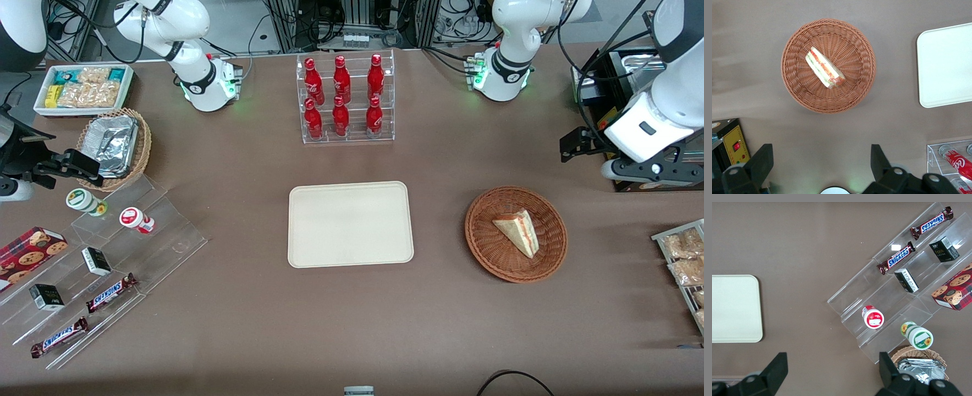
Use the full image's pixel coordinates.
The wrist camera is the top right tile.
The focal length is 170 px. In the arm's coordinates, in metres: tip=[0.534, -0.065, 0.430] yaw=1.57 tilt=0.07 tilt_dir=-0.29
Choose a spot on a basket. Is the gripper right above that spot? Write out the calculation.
Basket: at (796, 80)
Where the gripper would land: (832, 87)
Error right in the picture ≈ -0.125 m
Error up in the picture ≈ 0.004 m
Picture right, in the arm's axes = (cos(yaw), sin(yaw)) = (cos(1.57), sin(1.57)) = (0.001, 1.000)
Picture up, in the arm's axes = (-sin(yaw), cos(yaw)) = (-1.000, 0.001)
Move = error right * picture right + error up * picture up = -0.125 * (0.001, 1.000) + 0.004 * (-1.000, 0.001) = (-0.004, -0.125) m
New position = tip + move = (0.534, -0.065) + (-0.004, -0.125) = (0.530, -0.190) m
Length of the move = sqrt((-0.004)^2 + (-0.125)^2) = 0.125 m
Lined up (within 0.02 m)? 0.125 >= 0.02, so no
